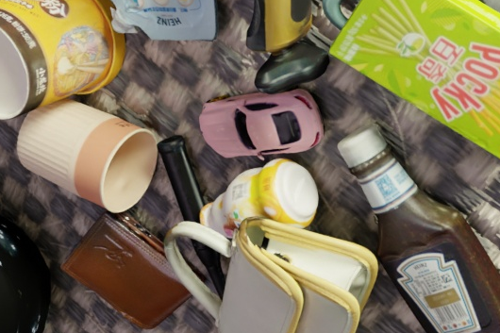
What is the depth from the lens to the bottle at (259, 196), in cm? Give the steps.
Opposite edges: (199, 212), (319, 196)
Real span across the line of sight ≈ 10.4 cm
Apparent span = sqrt((319 - 199)^2 + (212 - 196)^2) = 121 px
Focal length ≈ 870 px
Distance = focal length * real span / apparent span = 870 * 10.4 / 121 = 74.8 cm
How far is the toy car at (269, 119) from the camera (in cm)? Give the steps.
Opposite edges: (201, 132), (321, 115)
Real span across the line of sight ≈ 10.2 cm
Apparent span = sqrt((321 - 201)^2 + (132 - 115)^2) = 121 px
Distance = focal length * real span / apparent span = 870 * 10.2 / 121 = 73.3 cm
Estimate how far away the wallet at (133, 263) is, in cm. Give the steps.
Opposite edges: (85, 233), (180, 305)
Real span across the line of sight ≈ 12.1 cm
Apparent span = sqrt((180 - 85)^2 + (305 - 233)^2) = 119 px
Distance = focal length * real span / apparent span = 870 * 12.1 / 119 = 88.5 cm
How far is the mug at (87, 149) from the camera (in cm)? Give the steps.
Opposite edges: (23, 120), (151, 181)
Real span across the line of sight ≈ 13.4 cm
Apparent span = sqrt((151 - 23)^2 + (181 - 120)^2) = 142 px
Distance = focal length * real span / apparent span = 870 * 13.4 / 142 = 82.1 cm
